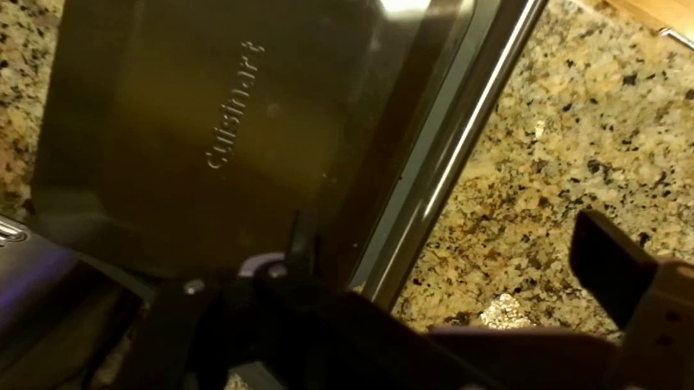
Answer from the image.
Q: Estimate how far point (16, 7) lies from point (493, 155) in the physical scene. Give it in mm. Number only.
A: 439
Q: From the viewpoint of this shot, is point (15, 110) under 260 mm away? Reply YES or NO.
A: NO.
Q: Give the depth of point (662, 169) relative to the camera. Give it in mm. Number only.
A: 426
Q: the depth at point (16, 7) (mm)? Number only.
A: 408
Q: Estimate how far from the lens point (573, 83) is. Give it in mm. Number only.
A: 406
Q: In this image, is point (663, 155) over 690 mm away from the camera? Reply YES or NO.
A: NO.
